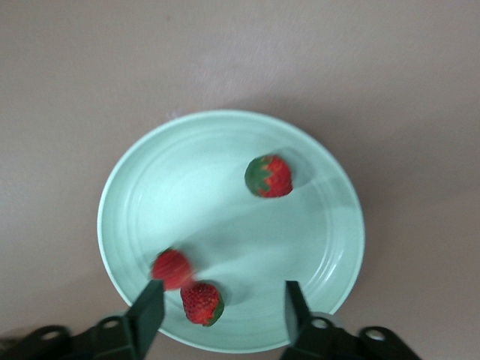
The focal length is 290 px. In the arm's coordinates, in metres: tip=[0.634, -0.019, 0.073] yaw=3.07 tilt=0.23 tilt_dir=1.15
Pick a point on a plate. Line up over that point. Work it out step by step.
Plate: at (175, 193)
Going straight down, the gripper lands at: (236, 232)
Offset right in the picture: about -0.047 m
Offset up in the picture: about 0.033 m
Picture right, in the arm's axes = (cos(yaw), sin(yaw)) = (cos(3.07), sin(3.07)) = (-0.997, 0.072)
Picture up, in the arm's axes = (-sin(yaw), cos(yaw)) = (-0.072, -0.997)
Move = offset right * picture right + offset up * picture up = -0.047 * (-0.997, 0.072) + 0.033 * (-0.072, -0.997) = (0.044, -0.036) m
Target = tip + move = (0.634, -0.019) + (0.044, -0.036) = (0.678, -0.055) m
Distance to move = sqrt(0.044^2 + (-0.036)^2) = 0.057 m
Lined up to begin with (within 0.02 m)? 0.057 >= 0.02, so no
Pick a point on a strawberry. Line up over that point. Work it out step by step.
Strawberry: at (204, 305)
Going straight down, the gripper lands at: (236, 232)
Offset right in the picture: about -0.024 m
Offset up in the picture: about -0.052 m
Picture right, in the arm's axes = (cos(yaw), sin(yaw)) = (cos(3.07), sin(3.07)) = (-0.997, 0.072)
Picture up, in the arm's axes = (-sin(yaw), cos(yaw)) = (-0.072, -0.997)
Move = offset right * picture right + offset up * picture up = -0.024 * (-0.997, 0.072) + (-0.052) * (-0.072, -0.997) = (0.028, 0.050) m
Target = tip + move = (0.634, -0.019) + (0.028, 0.050) = (0.662, 0.031) m
Distance to move = sqrt(0.028^2 + 0.050^2) = 0.057 m
Lined up to begin with (within 0.02 m)? 0.057 >= 0.02, so no
